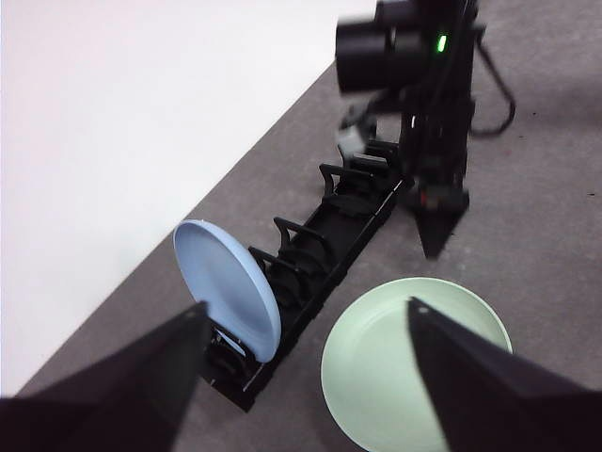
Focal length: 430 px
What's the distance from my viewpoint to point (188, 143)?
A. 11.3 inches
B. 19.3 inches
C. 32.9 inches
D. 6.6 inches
C
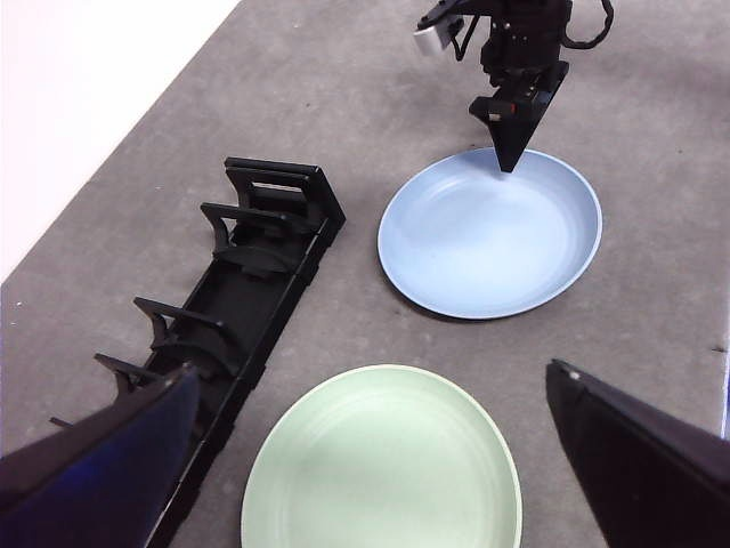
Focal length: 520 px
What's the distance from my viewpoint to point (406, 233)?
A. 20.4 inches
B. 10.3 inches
A
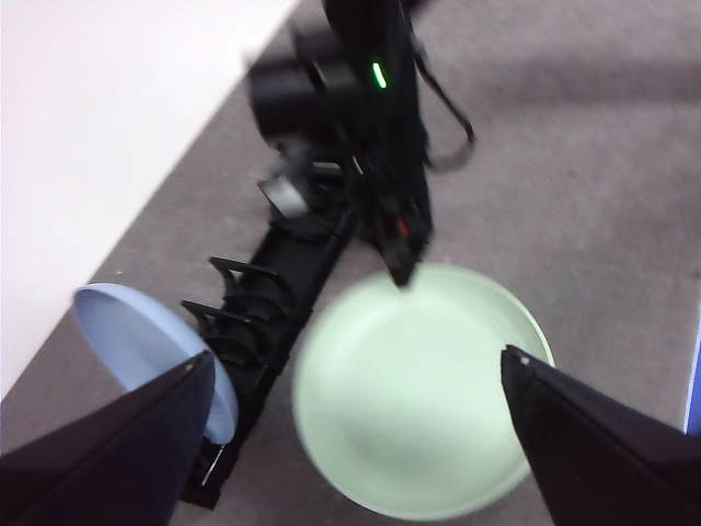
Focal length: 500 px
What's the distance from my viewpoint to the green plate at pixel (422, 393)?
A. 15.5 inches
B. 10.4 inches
A
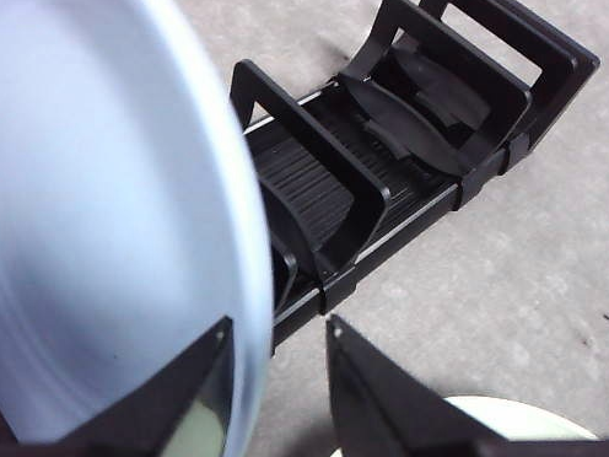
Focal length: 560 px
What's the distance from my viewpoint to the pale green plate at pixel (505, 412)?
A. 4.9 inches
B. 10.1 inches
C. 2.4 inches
B
